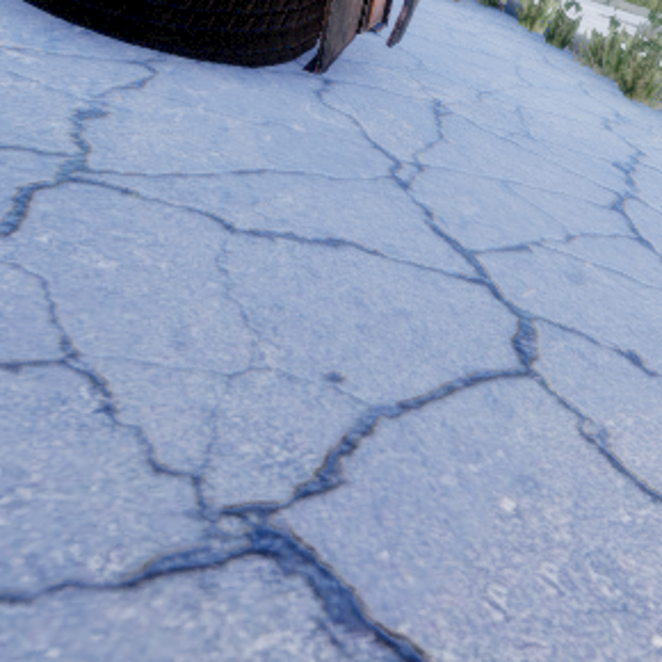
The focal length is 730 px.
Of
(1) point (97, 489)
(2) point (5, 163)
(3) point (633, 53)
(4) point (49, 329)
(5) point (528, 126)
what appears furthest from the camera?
(3) point (633, 53)

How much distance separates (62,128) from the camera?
191 cm

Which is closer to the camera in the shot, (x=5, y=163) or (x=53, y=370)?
(x=53, y=370)

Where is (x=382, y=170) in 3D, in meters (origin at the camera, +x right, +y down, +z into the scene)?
(0.17, -0.50, 2.30)

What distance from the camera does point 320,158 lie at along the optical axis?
224 centimetres

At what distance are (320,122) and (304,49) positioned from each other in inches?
26.8

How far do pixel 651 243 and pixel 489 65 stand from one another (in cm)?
238

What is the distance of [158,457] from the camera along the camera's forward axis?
1042 mm

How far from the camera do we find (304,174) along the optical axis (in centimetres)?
209

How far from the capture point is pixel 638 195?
2.87 meters

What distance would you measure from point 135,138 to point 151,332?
0.89m

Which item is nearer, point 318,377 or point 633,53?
point 318,377

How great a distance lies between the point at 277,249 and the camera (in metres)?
1.66

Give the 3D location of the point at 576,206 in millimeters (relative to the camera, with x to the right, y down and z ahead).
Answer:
(870, -435, 2522)

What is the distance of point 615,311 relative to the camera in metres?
1.86

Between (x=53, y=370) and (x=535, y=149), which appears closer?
(x=53, y=370)

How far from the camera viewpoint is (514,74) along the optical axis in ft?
14.3

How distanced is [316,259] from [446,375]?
45cm

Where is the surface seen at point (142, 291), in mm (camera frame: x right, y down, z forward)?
(-343, -72, 1386)

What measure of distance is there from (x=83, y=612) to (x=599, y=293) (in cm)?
155

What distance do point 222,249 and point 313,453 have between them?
2.06ft

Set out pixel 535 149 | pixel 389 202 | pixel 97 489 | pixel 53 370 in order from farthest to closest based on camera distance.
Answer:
pixel 535 149 → pixel 389 202 → pixel 53 370 → pixel 97 489

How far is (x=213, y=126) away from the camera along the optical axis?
2218mm
